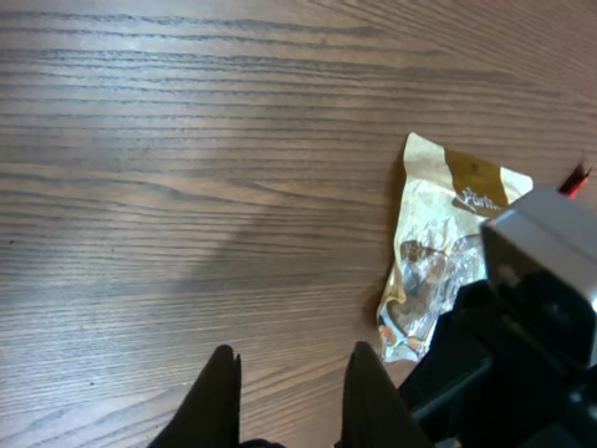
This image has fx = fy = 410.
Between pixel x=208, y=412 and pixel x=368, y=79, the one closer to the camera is pixel x=208, y=412.
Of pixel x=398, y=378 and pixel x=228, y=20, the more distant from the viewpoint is pixel x=398, y=378.
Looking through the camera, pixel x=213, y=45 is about 24 centimeters away.
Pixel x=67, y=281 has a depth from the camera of 24 centimeters.
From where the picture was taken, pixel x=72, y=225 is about 23 centimeters away.
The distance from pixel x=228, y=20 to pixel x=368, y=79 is 12 centimeters.
